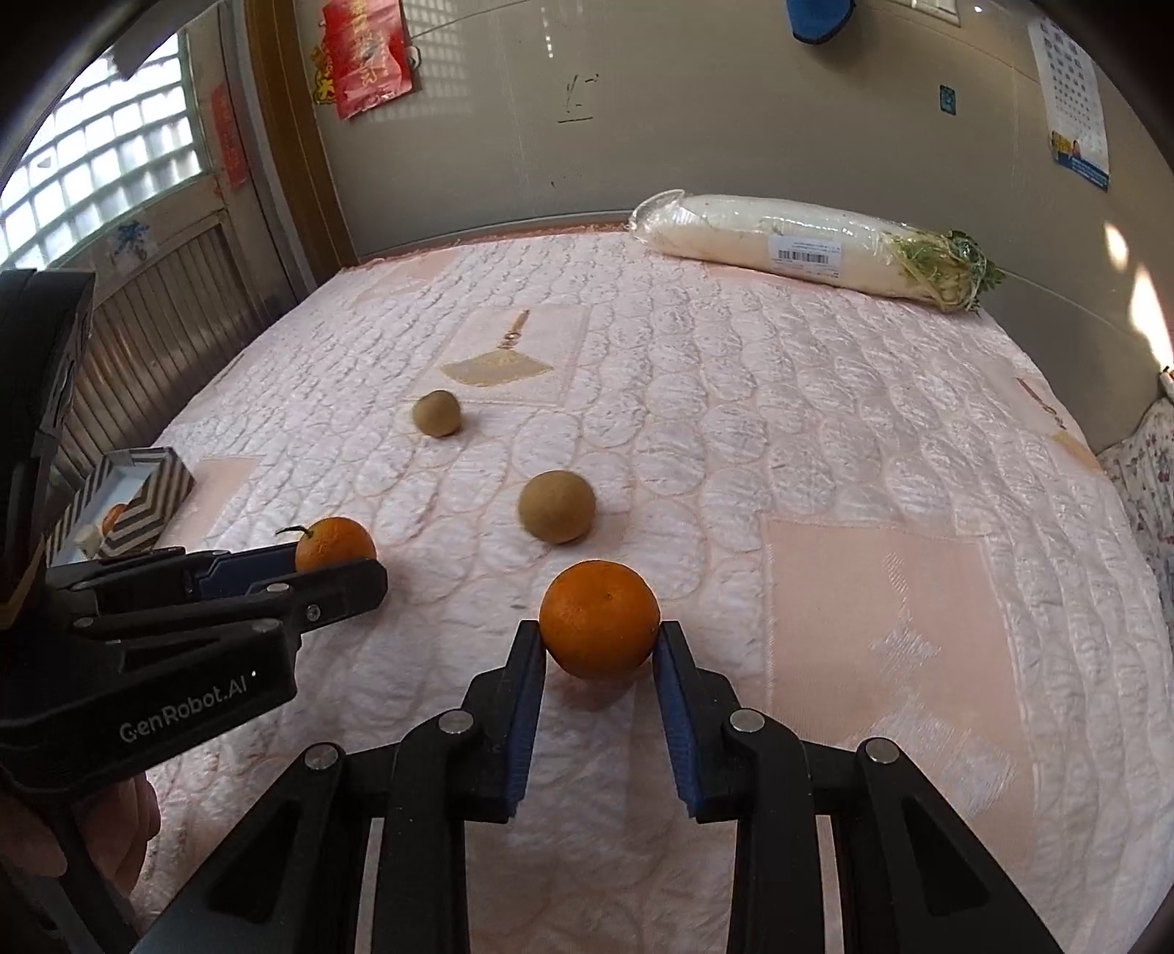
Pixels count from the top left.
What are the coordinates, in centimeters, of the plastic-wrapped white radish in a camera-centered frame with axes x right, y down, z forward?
[15.1, -22.6, 28.5]
